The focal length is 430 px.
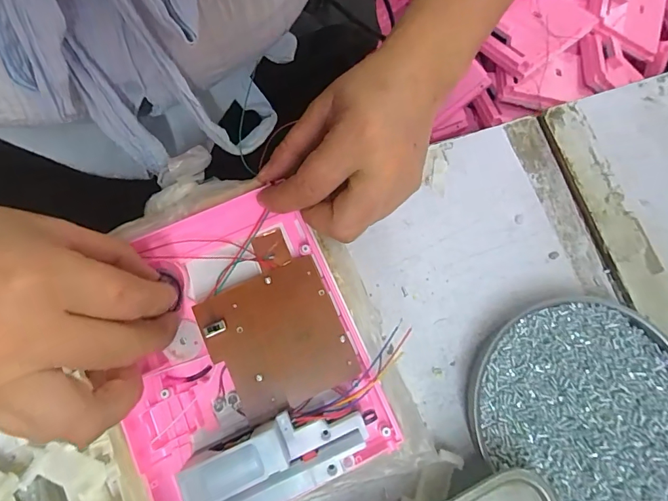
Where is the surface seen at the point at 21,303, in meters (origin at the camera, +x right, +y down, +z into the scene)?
(-0.115, 0.019, 0.155)

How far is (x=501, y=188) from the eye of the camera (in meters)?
0.32

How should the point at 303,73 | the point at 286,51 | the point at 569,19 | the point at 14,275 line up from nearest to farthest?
the point at 14,275 → the point at 286,51 → the point at 303,73 → the point at 569,19

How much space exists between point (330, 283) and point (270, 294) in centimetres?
3.6

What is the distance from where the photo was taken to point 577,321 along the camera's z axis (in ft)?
0.92

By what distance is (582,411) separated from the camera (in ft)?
0.91

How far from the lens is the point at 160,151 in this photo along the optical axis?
28.1 cm

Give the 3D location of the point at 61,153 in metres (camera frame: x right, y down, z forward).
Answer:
(-0.193, -0.069, 0.294)

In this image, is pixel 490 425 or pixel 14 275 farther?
pixel 490 425

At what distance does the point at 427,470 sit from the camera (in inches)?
10.89

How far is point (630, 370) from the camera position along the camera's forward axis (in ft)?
0.92

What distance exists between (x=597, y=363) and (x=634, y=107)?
0.19m

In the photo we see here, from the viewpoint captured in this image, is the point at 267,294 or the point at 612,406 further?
the point at 612,406

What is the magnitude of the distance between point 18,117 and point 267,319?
174mm

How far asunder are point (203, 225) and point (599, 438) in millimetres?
268

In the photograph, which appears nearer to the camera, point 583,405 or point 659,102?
point 583,405

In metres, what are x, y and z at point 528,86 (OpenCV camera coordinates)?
(0.311, -0.265, 0.700)

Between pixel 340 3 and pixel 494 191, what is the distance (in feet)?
0.83

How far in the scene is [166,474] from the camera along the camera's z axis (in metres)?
0.24

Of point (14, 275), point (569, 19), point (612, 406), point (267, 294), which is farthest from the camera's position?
point (569, 19)

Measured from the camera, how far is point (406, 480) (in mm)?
278

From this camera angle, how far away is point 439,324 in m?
0.30

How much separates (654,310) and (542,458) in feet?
0.41
